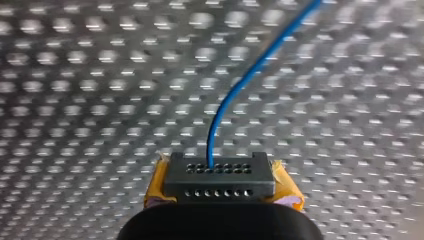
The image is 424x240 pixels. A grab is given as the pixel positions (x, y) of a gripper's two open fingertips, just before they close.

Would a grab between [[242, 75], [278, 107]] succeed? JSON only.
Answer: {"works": false, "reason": "slips"}

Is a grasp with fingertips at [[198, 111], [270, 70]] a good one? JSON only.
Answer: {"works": true}

